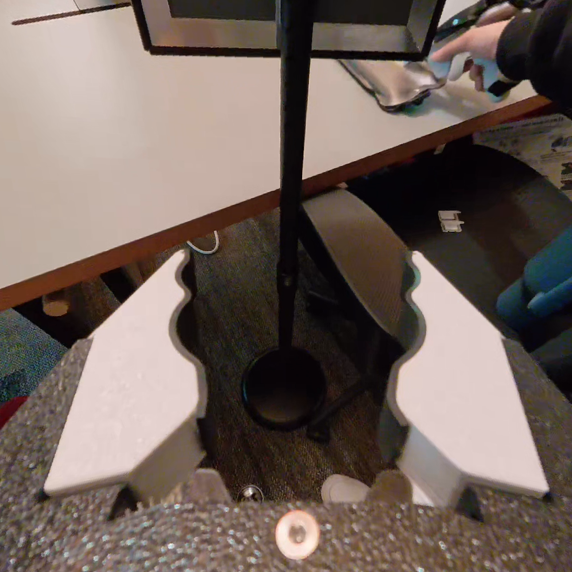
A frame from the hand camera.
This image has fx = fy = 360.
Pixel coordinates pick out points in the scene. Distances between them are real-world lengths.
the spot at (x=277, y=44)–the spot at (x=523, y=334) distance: 51.7 cm
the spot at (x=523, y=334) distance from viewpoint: 53.1 cm
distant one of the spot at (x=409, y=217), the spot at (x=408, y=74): The spot at (x=409, y=217)
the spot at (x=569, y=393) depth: 29.1 cm
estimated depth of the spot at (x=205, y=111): 53.6 cm
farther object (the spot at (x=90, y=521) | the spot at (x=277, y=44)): The spot at (x=277, y=44)
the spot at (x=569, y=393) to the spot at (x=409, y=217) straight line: 44.7 cm
